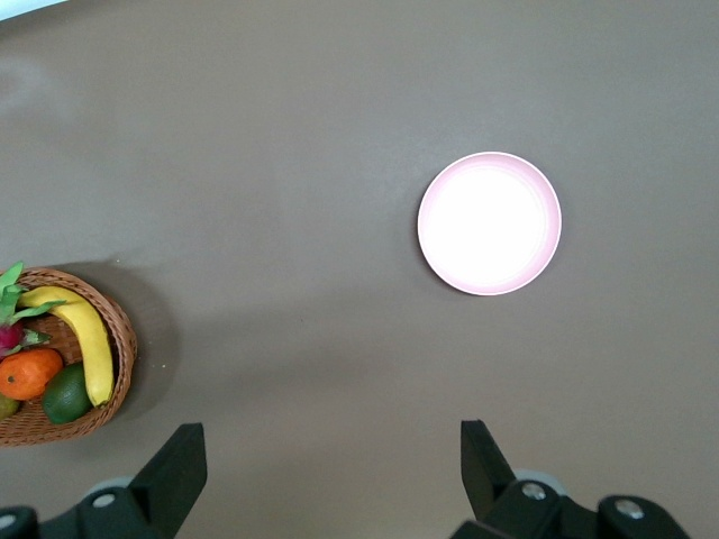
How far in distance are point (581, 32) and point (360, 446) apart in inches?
26.24

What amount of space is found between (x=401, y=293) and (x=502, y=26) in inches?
15.47

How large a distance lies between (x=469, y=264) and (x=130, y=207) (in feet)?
1.624

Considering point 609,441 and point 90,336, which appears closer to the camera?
point 90,336

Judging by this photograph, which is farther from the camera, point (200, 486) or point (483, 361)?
point (483, 361)

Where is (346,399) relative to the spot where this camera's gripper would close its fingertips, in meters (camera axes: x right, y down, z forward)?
(-0.013, 0.131, 0.485)

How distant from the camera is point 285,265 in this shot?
63.1 cm

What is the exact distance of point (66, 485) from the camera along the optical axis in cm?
67.7

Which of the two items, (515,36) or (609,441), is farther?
(609,441)

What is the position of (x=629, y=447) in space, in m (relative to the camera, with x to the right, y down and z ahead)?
(0.398, 0.263, 0.641)

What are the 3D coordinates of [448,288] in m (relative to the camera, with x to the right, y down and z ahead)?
(0.124, 0.024, 0.627)

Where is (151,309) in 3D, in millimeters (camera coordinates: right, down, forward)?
(-315, 57, 645)

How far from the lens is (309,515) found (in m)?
0.670

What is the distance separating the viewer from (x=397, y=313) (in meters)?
0.633

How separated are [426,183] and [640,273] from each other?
13.08 inches

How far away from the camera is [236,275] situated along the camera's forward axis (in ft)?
2.084

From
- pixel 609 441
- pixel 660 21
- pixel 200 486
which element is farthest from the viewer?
pixel 609 441

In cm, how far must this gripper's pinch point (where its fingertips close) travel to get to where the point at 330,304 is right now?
47.3

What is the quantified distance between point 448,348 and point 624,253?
0.283 m

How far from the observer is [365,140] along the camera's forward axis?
60.9 cm

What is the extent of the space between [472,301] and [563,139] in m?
0.258

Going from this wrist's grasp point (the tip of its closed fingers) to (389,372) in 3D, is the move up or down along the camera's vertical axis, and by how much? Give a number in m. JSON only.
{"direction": "down", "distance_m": 0.089}

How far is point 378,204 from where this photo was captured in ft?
2.028

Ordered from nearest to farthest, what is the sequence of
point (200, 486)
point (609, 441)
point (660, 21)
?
1. point (200, 486)
2. point (660, 21)
3. point (609, 441)

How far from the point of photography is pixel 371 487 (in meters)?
0.662

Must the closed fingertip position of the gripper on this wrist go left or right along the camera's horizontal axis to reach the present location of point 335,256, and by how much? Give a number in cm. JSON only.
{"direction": "left", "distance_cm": 2.8}

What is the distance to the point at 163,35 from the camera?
60.4cm
